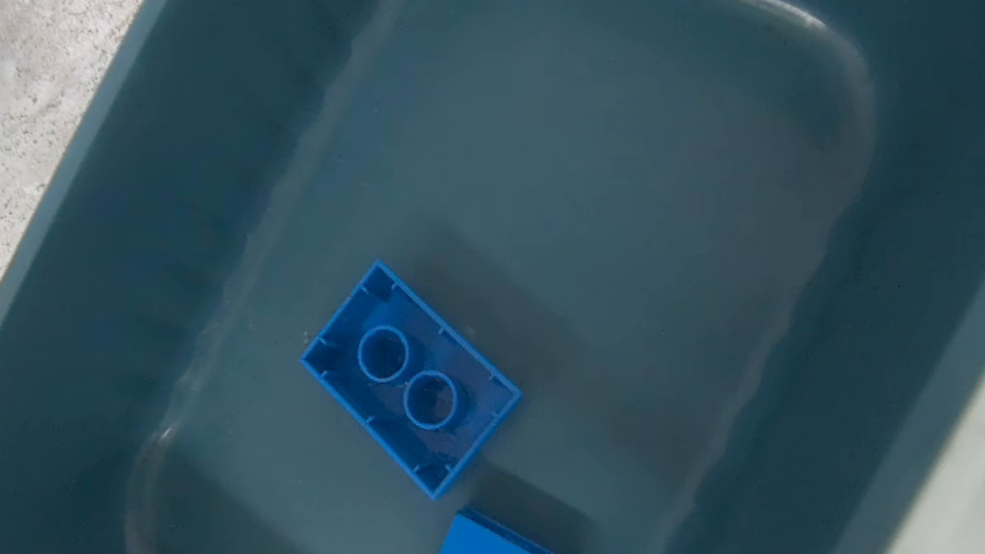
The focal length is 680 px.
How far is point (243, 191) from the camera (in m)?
0.191
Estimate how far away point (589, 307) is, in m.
0.175
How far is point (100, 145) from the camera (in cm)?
14.8
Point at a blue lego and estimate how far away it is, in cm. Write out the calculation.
Position in the image: (418, 386)
Endpoints: (335, 314), (479, 447)
Span in pixels = √((479 − 335)² + (447 − 314)²) = 196 px
Actual span ≈ 4.7 cm
Depth = focal length × actual span ÷ span in pixels = 680 × 4.7 ÷ 196 = 16.3 cm
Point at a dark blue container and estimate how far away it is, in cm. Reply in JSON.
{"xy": [673, 37], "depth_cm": 17.5}
